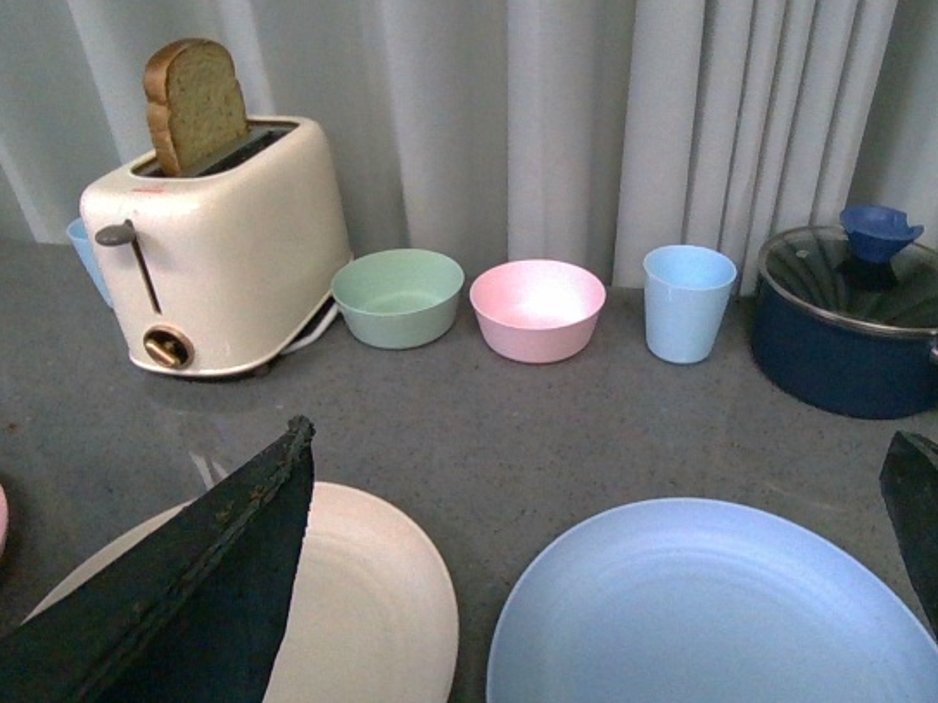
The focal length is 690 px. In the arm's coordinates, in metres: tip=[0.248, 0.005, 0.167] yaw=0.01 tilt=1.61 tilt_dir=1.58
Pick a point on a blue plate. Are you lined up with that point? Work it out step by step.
Blue plate: at (724, 608)
Going straight down, the gripper lands: below the image
Offset right in the image ≈ 0.090 m
Offset up in the image ≈ 0.178 m
Image right, in the arm's axes = (cos(yaw), sin(yaw)) = (cos(0.01), sin(0.01)) = (1.000, 0.010)
Image up, in the arm's axes = (-sin(yaw), cos(yaw)) = (-0.010, 1.000)
Move = offset right × image right + offset up × image up = 0.090 × (1.000, 0.010) + 0.178 × (-0.010, 1.000) = (0.088, 0.179) m
New position = tip + move = (0.248, 0.005) + (0.088, 0.179) = (0.336, 0.184) m
Length of the move = √(0.088² + 0.179²) = 0.199 m
Lined up (within 0.02 m)? 0.199 ≥ 0.02, so no
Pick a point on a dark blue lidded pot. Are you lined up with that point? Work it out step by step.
Dark blue lidded pot: at (868, 315)
Going straight down, the gripper lands: below the image
Offset right in the image ≈ 0.222 m
Offset up in the image ≈ 0.347 m
Image right, in the arm's axes = (cos(yaw), sin(yaw)) = (cos(0.01), sin(0.01)) = (1.000, 0.010)
Image up, in the arm's axes = (-sin(yaw), cos(yaw)) = (-0.010, 1.000)
Move = offset right × image right + offset up × image up = 0.222 × (1.000, 0.010) + 0.347 × (-0.010, 1.000) = (0.219, 0.349) m
New position = tip + move = (0.248, 0.005) + (0.219, 0.349) = (0.467, 0.354) m
Length of the move = √(0.219² + 0.349²) = 0.412 m
Lined up (within 0.02 m)? 0.412 ≥ 0.02, so no
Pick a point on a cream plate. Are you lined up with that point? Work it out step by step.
Cream plate: at (370, 608)
Going straight down, the gripper lands: below the image
Offset right in the image ≈ -0.104 m
Offset up in the image ≈ 0.170 m
Image right, in the arm's axes = (cos(yaw), sin(yaw)) = (cos(0.01), sin(0.01)) = (1.000, 0.010)
Image up, in the arm's axes = (-sin(yaw), cos(yaw)) = (-0.010, 1.000)
Move = offset right × image right + offset up × image up = -0.104 × (1.000, 0.010) + 0.170 × (-0.010, 1.000) = (-0.106, 0.169) m
New position = tip + move = (0.248, 0.005) + (-0.106, 0.169) = (0.142, 0.174) m
Length of the move = √((-0.106)² + 0.169²) = 0.199 m
Lined up (within 0.02 m)? 0.199 ≥ 0.02, so no
